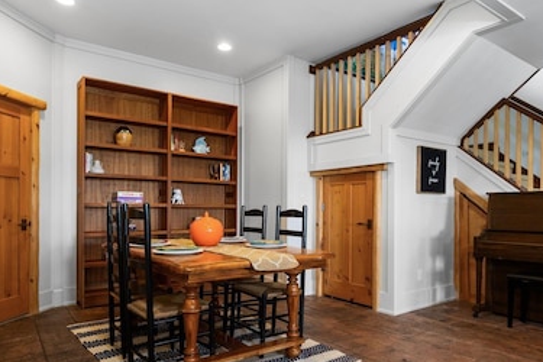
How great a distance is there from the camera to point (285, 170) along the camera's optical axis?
4591mm

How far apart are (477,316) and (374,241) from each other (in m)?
1.19

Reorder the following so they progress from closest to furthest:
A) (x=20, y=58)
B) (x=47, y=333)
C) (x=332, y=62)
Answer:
(x=47, y=333), (x=20, y=58), (x=332, y=62)

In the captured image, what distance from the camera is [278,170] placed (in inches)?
186

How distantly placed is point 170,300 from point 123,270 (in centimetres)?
35

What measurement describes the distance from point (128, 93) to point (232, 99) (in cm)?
133

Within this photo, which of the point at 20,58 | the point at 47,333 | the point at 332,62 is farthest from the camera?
the point at 332,62

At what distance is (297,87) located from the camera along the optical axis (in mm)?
4733

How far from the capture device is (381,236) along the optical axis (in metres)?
3.92

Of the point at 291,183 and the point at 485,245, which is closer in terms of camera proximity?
the point at 485,245

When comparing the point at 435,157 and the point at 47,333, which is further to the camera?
the point at 435,157

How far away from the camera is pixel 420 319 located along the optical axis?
3535mm

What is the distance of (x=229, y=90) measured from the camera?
5.46 metres

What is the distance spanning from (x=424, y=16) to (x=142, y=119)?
3053 millimetres

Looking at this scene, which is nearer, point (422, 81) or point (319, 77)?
point (422, 81)

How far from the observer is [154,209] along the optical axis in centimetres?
480

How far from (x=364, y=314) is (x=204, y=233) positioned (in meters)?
1.86

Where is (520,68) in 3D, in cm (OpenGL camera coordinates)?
(242, 107, -379)

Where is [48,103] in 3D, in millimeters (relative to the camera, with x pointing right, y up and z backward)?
(-2214, 753, -4245)

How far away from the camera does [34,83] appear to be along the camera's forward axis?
4.04 metres

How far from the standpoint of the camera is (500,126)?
4993mm

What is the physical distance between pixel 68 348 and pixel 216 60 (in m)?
3.37

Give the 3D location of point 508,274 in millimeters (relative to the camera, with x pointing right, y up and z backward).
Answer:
(2192, -863, -3459)
